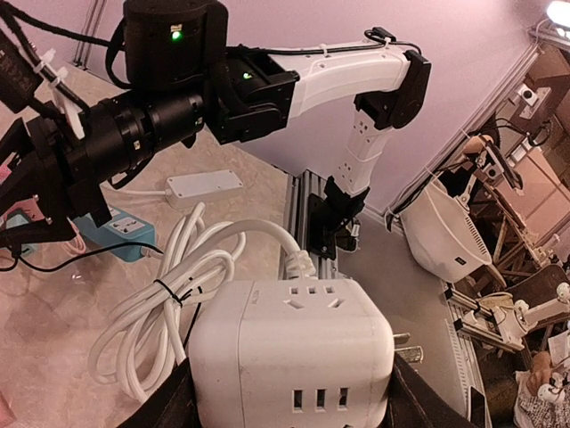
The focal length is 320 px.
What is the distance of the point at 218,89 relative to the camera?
0.686ft

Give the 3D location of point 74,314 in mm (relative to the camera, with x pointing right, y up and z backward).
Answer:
(-256, -121, -309)

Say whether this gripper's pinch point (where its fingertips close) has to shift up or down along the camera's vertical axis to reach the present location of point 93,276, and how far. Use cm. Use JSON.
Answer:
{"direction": "down", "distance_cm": 3.1}

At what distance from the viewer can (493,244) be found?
10.975ft

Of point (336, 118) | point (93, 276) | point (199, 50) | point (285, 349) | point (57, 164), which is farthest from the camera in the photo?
point (336, 118)

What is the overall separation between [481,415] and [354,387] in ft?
2.531

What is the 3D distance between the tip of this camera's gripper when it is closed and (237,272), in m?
0.421

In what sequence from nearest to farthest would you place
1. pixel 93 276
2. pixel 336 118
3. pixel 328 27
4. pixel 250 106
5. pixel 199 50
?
pixel 199 50, pixel 250 106, pixel 93 276, pixel 328 27, pixel 336 118

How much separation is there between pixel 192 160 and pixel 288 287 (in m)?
0.593

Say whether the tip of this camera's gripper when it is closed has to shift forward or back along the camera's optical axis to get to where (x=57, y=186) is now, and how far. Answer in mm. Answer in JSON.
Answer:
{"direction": "forward", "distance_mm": 59}

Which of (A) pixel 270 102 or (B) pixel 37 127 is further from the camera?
(A) pixel 270 102

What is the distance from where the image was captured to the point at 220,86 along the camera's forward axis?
207mm

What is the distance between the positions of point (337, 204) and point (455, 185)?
89.3 centimetres

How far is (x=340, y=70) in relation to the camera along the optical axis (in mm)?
284

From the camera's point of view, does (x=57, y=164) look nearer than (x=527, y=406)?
Yes

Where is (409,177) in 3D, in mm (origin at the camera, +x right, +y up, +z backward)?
(364, 108, -876)

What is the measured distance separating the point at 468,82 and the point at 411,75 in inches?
19.34

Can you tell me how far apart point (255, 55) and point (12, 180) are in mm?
215

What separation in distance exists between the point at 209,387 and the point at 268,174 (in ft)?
2.321

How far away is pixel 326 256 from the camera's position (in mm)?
650

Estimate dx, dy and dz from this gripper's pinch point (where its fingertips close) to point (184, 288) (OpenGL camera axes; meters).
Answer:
(-0.080, -0.007, -0.139)

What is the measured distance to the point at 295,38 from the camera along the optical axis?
662mm

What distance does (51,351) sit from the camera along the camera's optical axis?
26.2 cm

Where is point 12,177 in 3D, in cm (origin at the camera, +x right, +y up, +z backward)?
(-16.4, 2.2, -13.8)

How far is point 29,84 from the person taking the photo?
125 millimetres

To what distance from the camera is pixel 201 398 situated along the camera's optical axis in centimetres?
7.6

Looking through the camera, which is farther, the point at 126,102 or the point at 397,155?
the point at 397,155
